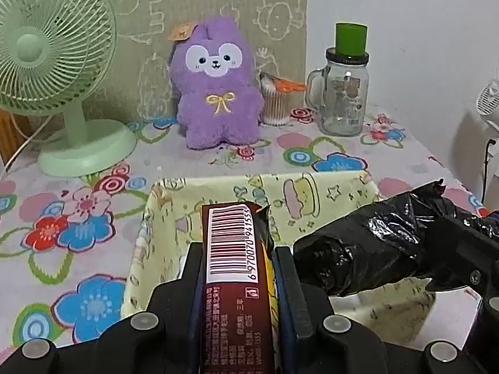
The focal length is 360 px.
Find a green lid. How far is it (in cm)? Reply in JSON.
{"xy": [349, 35], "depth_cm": 50.6}
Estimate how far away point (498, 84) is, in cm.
60.6
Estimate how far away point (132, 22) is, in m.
0.57
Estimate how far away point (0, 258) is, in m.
0.34
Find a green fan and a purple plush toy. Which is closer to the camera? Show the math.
Green fan: at (37, 28), depth ≈ 34.7 cm
Purple plush toy: at (221, 104), depth ≈ 53.3 cm
Comparison: 34.7 < 53.3
Closer: green fan
